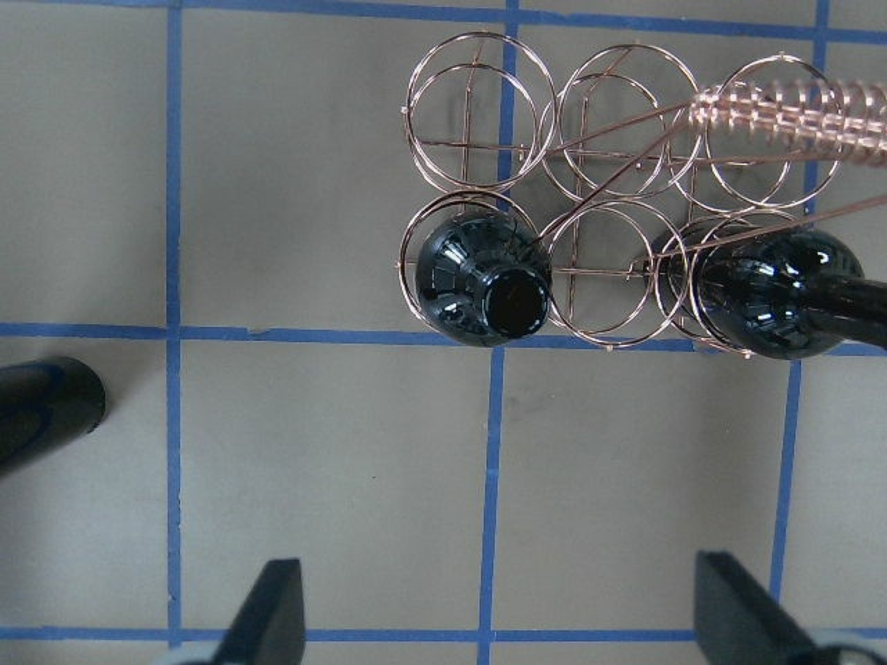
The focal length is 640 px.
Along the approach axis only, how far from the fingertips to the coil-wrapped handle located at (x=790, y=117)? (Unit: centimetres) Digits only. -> 1.7
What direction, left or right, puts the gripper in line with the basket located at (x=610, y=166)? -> right
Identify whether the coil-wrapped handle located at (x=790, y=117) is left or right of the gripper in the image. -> right
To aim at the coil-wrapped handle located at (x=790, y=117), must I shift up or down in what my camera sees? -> up
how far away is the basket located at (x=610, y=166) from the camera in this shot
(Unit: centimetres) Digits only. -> 48.1
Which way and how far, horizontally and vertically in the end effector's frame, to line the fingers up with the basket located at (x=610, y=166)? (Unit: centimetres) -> right by 11.0; up by 15.2
